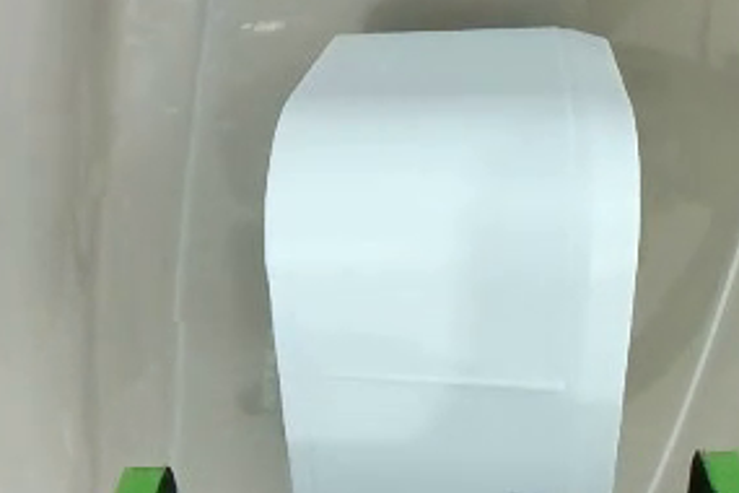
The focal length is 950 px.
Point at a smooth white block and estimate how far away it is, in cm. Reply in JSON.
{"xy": [452, 198], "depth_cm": 11.4}
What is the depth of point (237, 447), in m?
0.222
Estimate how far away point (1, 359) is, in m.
0.217
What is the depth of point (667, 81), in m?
0.179
